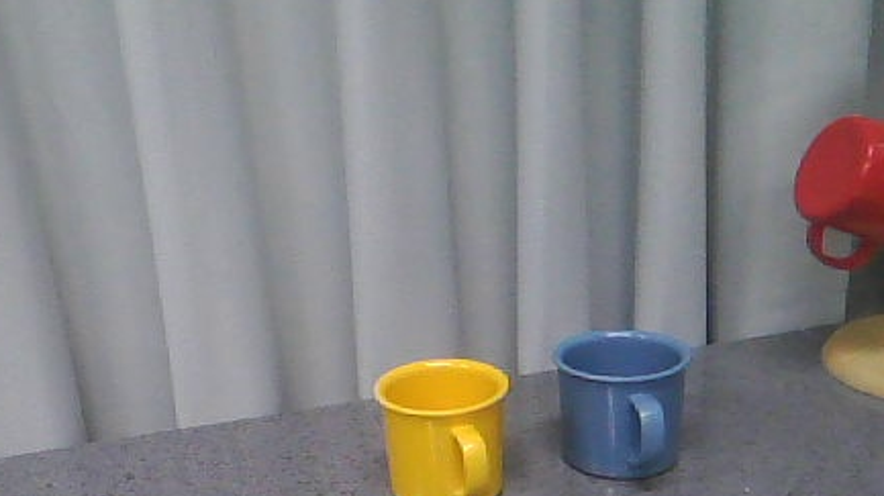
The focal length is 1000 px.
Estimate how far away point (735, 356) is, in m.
0.745
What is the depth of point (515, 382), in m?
0.748
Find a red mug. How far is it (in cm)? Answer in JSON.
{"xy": [872, 174], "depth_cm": 59.6}
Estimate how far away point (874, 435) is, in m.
0.612
